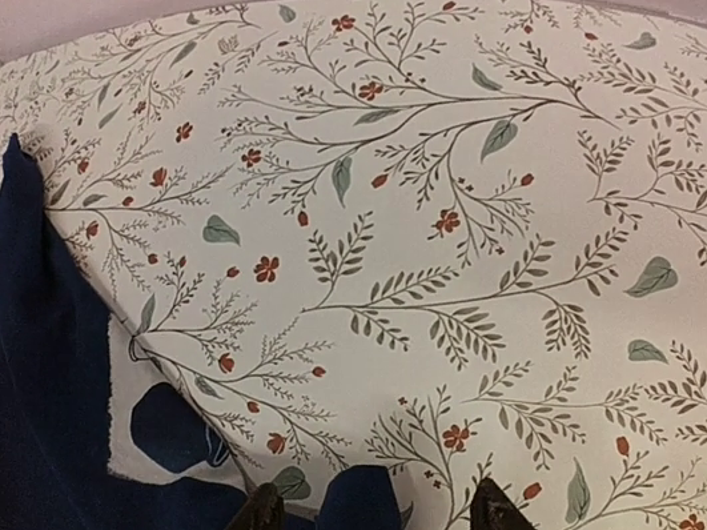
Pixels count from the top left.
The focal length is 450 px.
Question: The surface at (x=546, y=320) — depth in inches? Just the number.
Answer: 8.4

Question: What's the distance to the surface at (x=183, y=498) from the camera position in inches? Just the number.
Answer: 9.1

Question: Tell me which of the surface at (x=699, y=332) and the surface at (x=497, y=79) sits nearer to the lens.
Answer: surface at (x=699, y=332)

